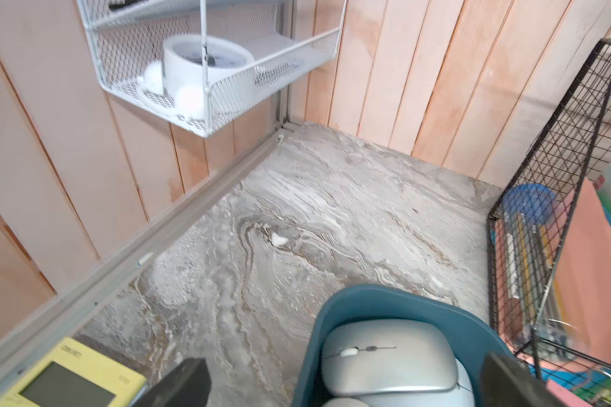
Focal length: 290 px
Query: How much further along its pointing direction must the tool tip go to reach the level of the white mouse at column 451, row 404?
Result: Approx. 3.0 inches
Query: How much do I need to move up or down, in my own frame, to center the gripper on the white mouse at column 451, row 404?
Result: Down by 6.0 inches
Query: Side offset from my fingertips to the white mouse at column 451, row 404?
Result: Right by 3.4 inches
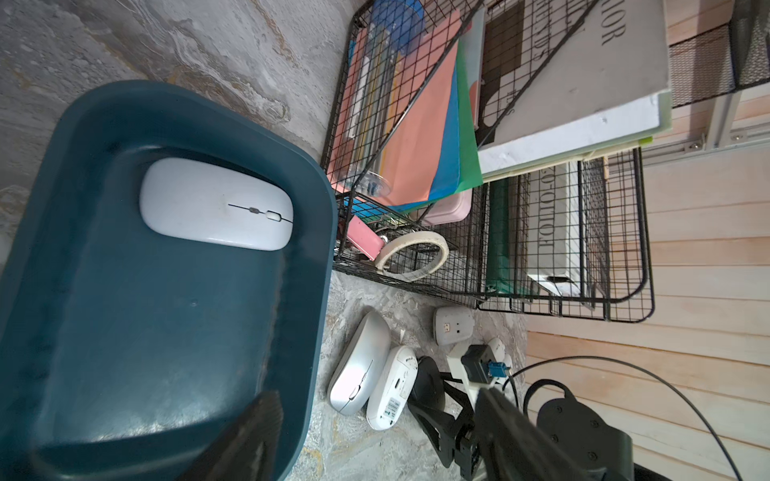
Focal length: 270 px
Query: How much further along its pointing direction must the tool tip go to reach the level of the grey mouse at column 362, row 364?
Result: Approx. 5.9 inches
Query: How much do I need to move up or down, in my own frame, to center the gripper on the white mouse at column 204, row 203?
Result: Up by 1.0 inches
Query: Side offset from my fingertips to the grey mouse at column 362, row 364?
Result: Left by 0.7 inches
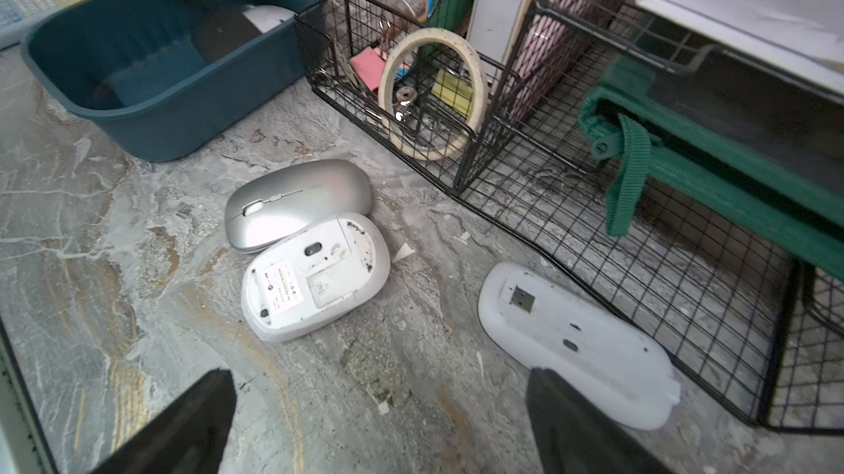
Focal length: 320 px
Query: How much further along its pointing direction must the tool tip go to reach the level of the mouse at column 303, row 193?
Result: Approx. 6.2 inches
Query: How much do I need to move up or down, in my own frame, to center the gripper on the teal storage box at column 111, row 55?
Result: Up by 2.7 inches
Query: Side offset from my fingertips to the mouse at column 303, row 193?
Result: Left by 2.5 inches
